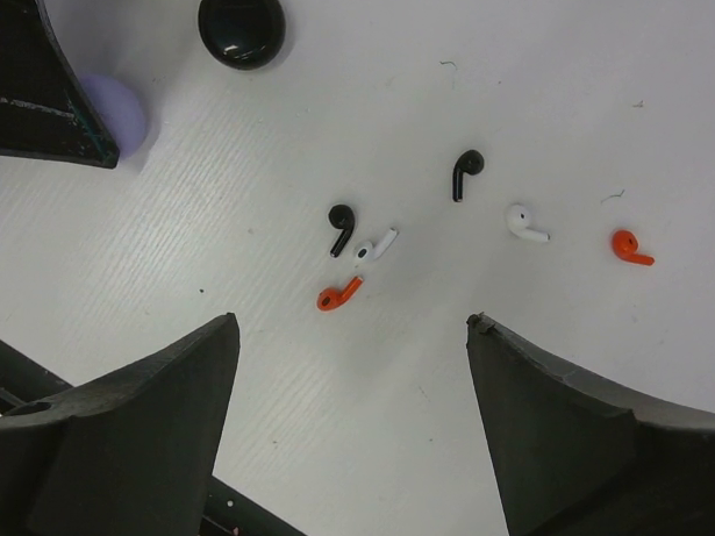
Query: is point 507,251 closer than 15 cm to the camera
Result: No.
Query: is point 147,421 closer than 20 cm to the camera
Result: Yes.
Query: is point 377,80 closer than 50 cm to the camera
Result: Yes.
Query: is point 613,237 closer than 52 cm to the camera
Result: Yes.
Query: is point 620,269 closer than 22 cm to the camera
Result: No.
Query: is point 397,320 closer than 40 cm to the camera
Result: Yes.
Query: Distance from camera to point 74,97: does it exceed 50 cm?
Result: No.
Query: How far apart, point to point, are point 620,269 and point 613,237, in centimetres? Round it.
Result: 2 cm.
